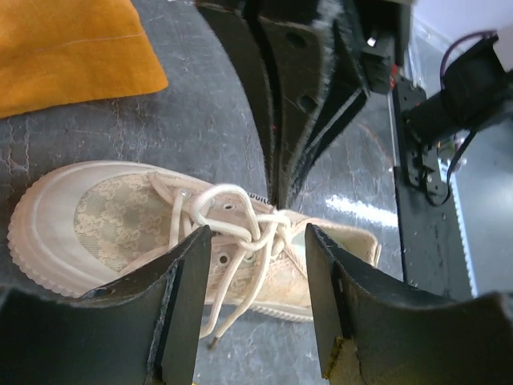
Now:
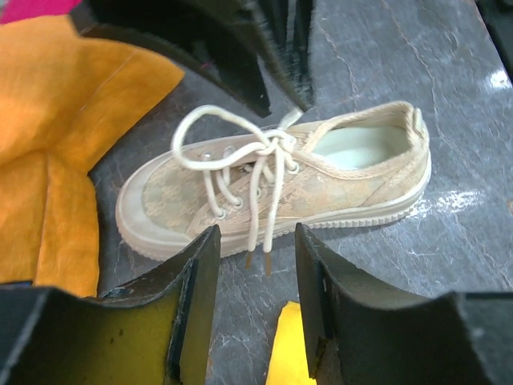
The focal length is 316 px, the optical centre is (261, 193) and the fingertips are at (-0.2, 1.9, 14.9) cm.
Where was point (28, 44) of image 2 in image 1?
out of view
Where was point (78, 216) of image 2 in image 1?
out of view
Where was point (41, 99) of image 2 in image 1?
[11, 17]
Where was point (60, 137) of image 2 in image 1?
out of view
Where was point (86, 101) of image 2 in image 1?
[50, 46]
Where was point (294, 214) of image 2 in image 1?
[250, 295]
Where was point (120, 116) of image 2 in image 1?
[75, 85]
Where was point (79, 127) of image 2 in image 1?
[17, 66]
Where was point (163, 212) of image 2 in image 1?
[96, 235]
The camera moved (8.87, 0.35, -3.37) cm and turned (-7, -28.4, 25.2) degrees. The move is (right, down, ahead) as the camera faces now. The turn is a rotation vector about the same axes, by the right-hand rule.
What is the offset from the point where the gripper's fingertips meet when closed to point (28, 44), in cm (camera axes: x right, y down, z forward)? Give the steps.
Same point in image 1: out of view, so can't triangulate
Depth ≈ 22.4 cm
Right of the camera ≈ -16.8 cm
Down from the camera ≈ -10.7 cm
Offset = (right, down, depth) − fingertips = (-16.8, -10.7, 22.4) − (-0.2, 1.9, 14.9) = (-16.6, -12.6, 7.5) cm
Would closing now pinch that exact spot? no
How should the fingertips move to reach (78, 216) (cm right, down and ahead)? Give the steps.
Same point in image 1: out of view, so can't triangulate
Depth ≈ 25.9 cm
Right of the camera = (x − centre x) × depth ÷ focal length = (78 − 261) × 25.9 ÷ 316 = -15.0 cm
Down from the camera = (y − centre y) × depth ÷ focal length = (216 − 193) × 25.9 ÷ 316 = 1.9 cm
Offset = (right, down, depth) − fingertips = (-15.0, 1.9, 25.9) − (-0.2, 1.9, 14.9) = (-14.8, 0.0, 11.0) cm
Would closing now pinch that exact spot? no
